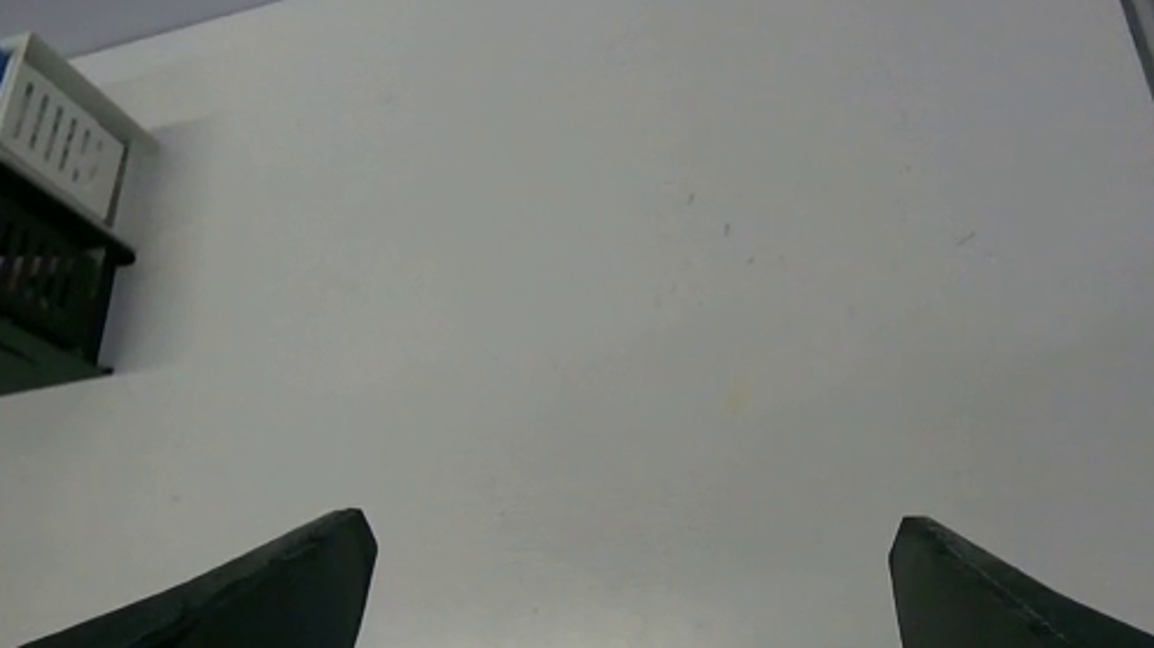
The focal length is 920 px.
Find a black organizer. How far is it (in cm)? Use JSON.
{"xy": [12, 320], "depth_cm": 61.4}
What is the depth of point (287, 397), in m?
0.634
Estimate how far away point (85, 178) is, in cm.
69.3
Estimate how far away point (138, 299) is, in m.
0.705
